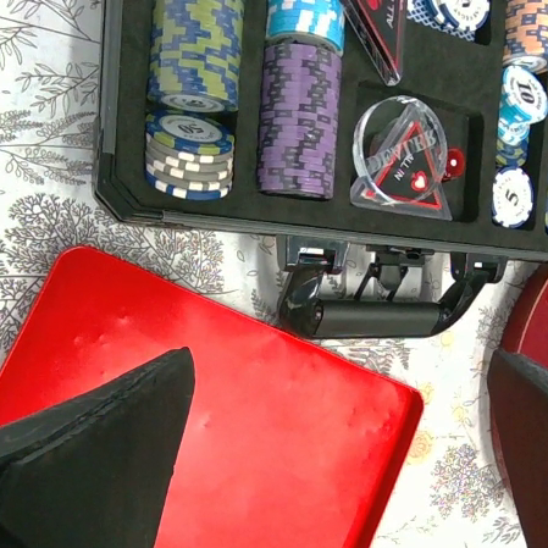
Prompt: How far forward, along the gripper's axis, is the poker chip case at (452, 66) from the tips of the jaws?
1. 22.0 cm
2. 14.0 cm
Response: 1

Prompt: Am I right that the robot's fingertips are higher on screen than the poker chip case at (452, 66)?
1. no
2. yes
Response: 1

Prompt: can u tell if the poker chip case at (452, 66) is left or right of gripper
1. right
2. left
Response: 1

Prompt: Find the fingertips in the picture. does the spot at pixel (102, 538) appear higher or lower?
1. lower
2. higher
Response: 1

